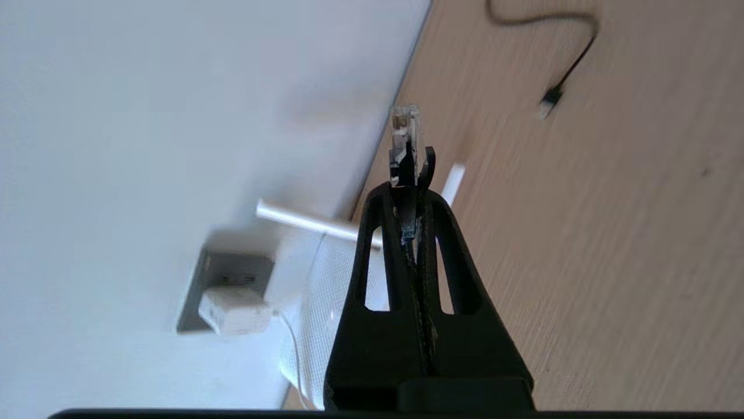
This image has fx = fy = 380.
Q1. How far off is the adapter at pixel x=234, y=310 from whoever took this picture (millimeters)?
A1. Roughly 369 mm from the viewpoint.

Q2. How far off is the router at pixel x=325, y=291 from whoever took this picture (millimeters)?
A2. Roughly 468 mm from the viewpoint.

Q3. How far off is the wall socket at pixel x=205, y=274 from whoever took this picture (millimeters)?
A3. Roughly 384 mm from the viewpoint.

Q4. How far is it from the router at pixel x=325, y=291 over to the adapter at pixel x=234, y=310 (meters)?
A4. Looks like 0.125 m.

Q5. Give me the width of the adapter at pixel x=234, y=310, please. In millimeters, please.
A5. About 49 mm, judging by the image.

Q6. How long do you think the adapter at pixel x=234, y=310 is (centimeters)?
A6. Roughly 7.2 cm at its longest.

